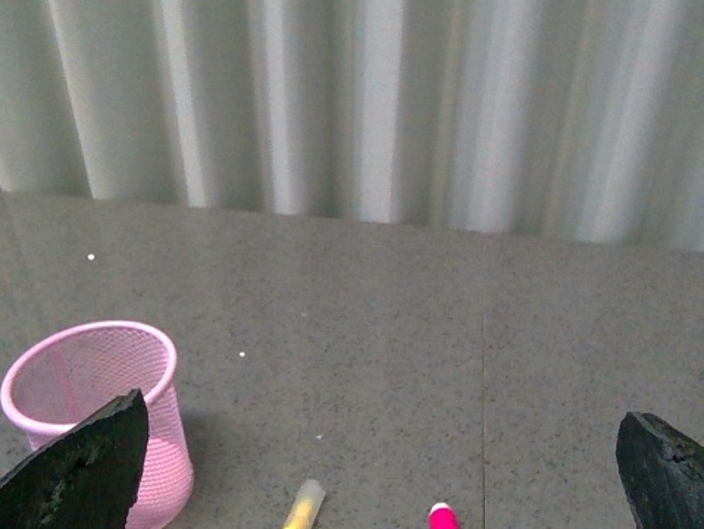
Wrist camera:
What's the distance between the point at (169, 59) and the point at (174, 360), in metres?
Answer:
~0.466 m
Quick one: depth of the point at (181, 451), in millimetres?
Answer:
~330 mm
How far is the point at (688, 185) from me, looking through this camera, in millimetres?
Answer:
~637 mm
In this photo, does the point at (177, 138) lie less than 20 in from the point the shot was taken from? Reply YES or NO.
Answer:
NO
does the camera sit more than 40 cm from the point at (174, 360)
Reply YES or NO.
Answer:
NO
